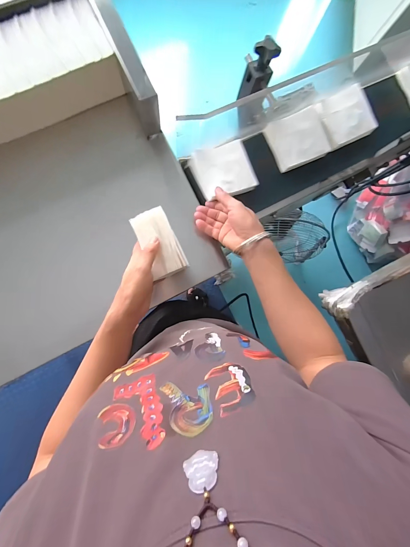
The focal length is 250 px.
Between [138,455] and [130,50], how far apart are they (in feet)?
1.72

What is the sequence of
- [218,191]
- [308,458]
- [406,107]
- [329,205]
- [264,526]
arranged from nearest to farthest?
[264,526], [308,458], [218,191], [406,107], [329,205]

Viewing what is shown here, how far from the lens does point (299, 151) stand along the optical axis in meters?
0.50

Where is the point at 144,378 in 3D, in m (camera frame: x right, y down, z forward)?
(-0.062, 0.108, 0.259)

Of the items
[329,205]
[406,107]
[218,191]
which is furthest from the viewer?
[329,205]

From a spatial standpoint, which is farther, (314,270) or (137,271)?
(314,270)

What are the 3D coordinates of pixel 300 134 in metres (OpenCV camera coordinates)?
(0.194, -0.282, 0.510)

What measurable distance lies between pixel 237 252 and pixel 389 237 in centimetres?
119.9

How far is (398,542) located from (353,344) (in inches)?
15.11

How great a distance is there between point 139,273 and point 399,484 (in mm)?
313

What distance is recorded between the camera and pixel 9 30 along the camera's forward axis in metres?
0.38

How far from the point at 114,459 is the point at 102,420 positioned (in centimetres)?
3.9

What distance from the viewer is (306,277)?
4.729 feet

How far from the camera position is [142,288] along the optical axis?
1.149 ft

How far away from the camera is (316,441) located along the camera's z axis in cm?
18.8

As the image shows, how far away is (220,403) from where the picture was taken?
219mm

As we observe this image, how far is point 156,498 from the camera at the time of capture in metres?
0.17

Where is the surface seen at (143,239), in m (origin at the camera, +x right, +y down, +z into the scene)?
(-0.094, -0.053, 0.383)

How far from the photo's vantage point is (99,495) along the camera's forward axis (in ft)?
0.59

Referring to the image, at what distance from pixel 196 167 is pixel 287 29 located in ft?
7.66

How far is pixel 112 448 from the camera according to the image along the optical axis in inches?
8.14

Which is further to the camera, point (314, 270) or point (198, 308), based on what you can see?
point (314, 270)

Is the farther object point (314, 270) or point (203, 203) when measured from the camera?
point (314, 270)
